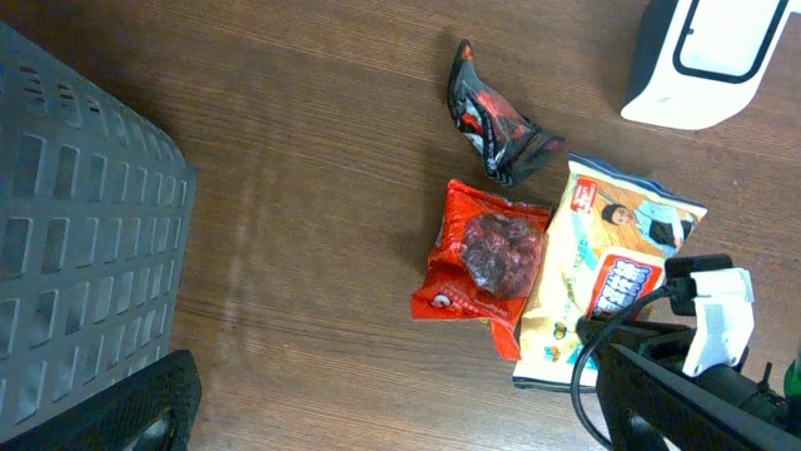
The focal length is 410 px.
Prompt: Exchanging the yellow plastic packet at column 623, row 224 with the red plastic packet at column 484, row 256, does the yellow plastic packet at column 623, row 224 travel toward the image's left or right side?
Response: left

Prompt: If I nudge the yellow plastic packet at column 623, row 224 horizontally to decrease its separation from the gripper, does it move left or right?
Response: left

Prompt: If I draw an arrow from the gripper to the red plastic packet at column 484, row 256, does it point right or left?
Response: right

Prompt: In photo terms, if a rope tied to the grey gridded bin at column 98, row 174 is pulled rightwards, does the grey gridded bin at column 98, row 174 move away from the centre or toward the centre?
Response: toward the centre

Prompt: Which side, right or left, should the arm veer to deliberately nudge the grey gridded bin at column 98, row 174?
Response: left

